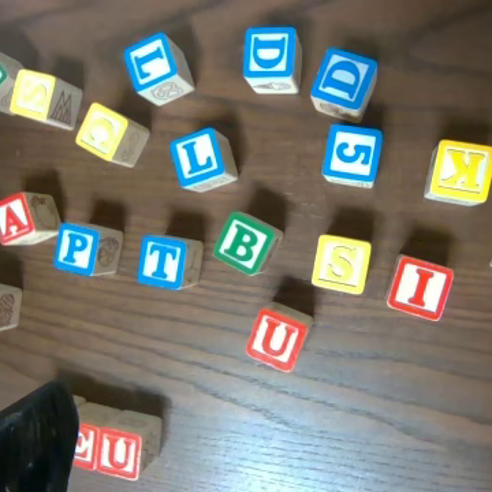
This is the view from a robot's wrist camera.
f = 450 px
How much left-right adjustment before the fingers are lined up with the blue block at pixel (161, 254)?
Answer:
The horizontal offset in the image from the tool tip to the blue block at pixel (161, 254) is 7.1 centimetres to the left.
Please estimate the fingertips' distance from the yellow block at pixel (343, 253).
Answer:
From the end effector fingertips to the yellow block at pixel (343, 253) it is 16.6 centimetres.
Please report the distance between the lens and the blue block at pixel (161, 254).
Answer:
Measured from the camera, the blue block at pixel (161, 254) is 27.6 centimetres away.
